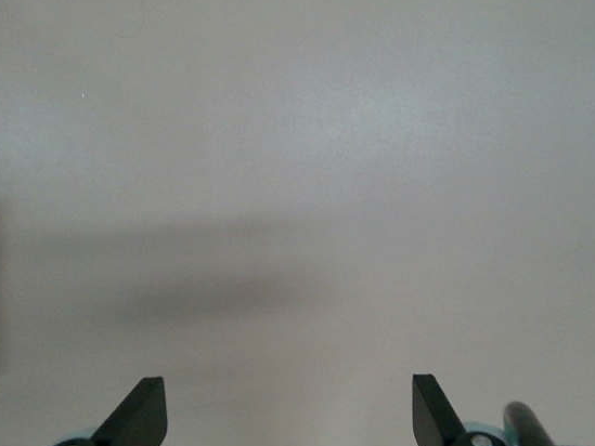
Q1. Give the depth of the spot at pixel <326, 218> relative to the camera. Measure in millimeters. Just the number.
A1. 574

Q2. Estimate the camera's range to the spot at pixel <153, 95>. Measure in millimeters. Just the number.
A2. 557

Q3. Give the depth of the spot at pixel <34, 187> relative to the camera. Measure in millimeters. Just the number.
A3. 577

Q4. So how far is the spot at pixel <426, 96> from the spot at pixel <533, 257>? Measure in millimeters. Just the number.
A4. 272

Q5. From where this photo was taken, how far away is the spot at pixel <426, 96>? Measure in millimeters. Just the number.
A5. 549

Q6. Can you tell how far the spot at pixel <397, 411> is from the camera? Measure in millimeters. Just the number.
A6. 611

